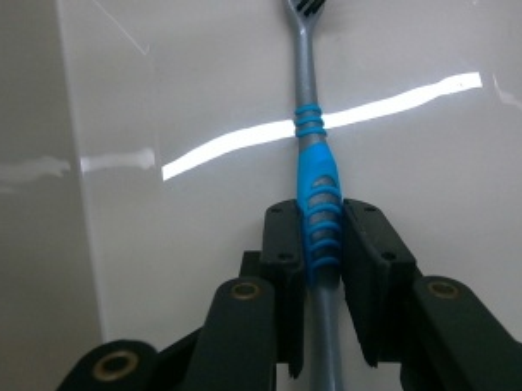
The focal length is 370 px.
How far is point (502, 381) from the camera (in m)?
0.05
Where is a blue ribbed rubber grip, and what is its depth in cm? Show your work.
Pixel: (318, 184)
Edges: (297, 195), (340, 194)
Span in the image = sqrt((340 - 297)^2 + (195 - 194)^2) = 43 px
Physical span: about 1.1 cm
Depth = focal length * physical span / span in the image = 370 * 1.1 / 43 = 9.5 cm
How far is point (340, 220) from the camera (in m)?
0.09
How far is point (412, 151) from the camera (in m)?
0.12
